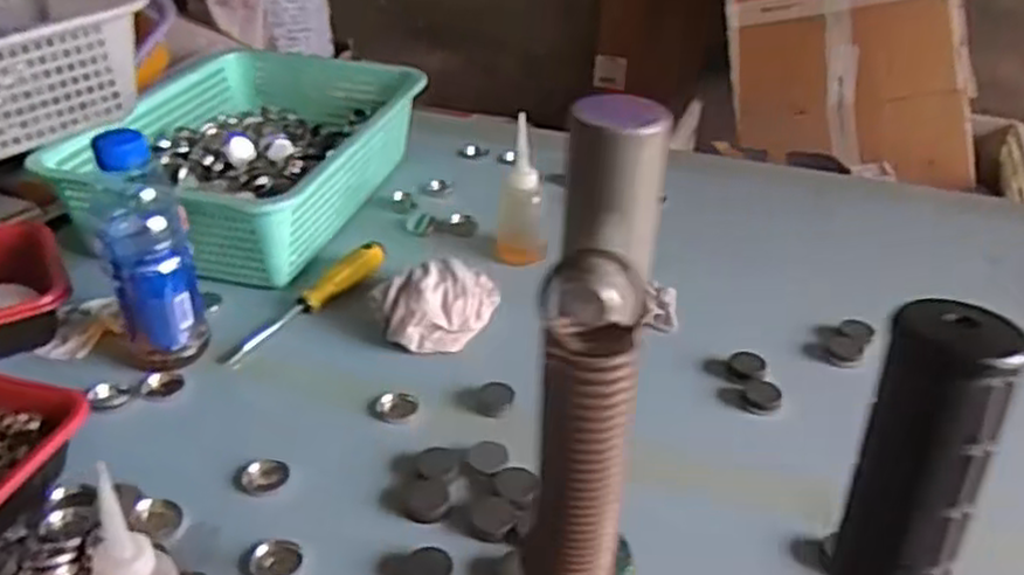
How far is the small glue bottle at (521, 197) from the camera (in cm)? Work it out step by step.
Edges: (526, 113), (511, 265)
Real span ≈ 15.9 cm
Apparent span = √((526 - 511)² + (265 - 113)²) = 153 px
Focal length ≈ 840 px
Depth = focal length · real span / apparent span = 840 · 15.9 / 153 = 87.3 cm
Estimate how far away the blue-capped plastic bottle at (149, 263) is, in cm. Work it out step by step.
Edges: (109, 130), (183, 367)
Real span ≈ 20.5 cm
Apparent span = √((183 - 109)² + (367 - 130)²) = 248 px
Depth = focal length · real span / apparent span = 840 · 20.5 / 248 = 69.4 cm
